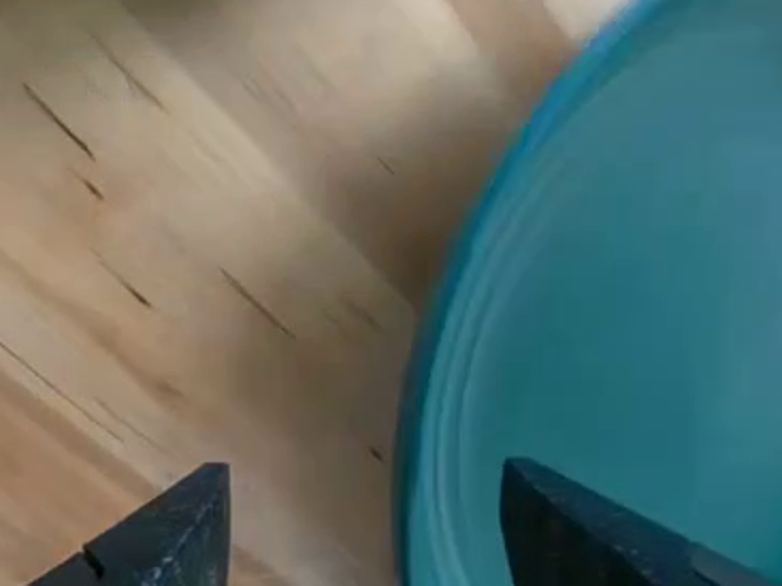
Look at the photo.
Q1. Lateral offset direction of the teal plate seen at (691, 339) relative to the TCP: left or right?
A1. right

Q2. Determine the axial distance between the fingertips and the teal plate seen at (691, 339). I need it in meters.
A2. 0.054

